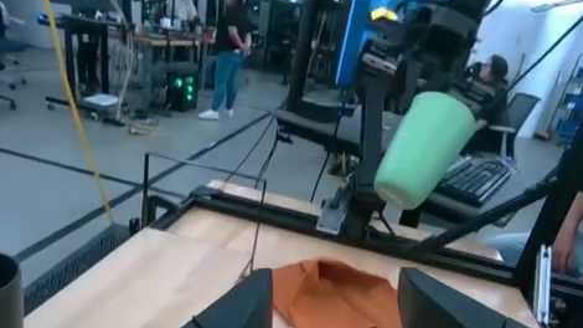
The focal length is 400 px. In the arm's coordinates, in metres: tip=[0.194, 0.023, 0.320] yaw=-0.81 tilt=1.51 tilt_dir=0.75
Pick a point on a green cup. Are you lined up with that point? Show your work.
Green cup: at (422, 145)
Spot straight below the gripper: below the picture
Offset right in the picture ≈ 0.129 m
Offset up in the picture ≈ 0.344 m
Picture right, in the arm's axes = (cos(yaw), sin(yaw)) = (cos(-0.81), sin(-0.81)) = (0.689, -0.724)
Picture up, in the arm's axes = (-sin(yaw), cos(yaw)) = (0.724, 0.689)
Move = offset right × picture right + offset up × picture up = 0.129 × (0.689, -0.724) + 0.344 × (0.724, 0.689) = (0.338, 0.144) m
Goal = tip + move = (0.194, 0.023) + (0.338, 0.144) = (0.532, 0.167) m
Length of the move = √(0.338² + 0.144²) = 0.367 m
Lined up (within 0.02 m)? 0.367 ≥ 0.02, so no
